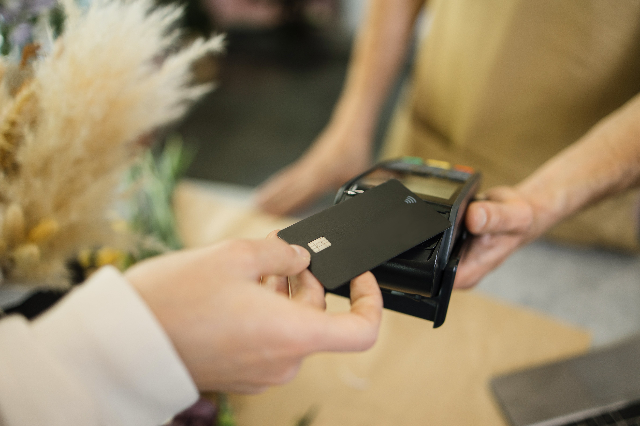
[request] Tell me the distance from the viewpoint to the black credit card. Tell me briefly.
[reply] Relative to the camera, the black credit card sits at a depth of 0.259 m.
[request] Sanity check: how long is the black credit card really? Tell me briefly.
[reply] The object referred to as the black credit card is roughly 0.085 m long.
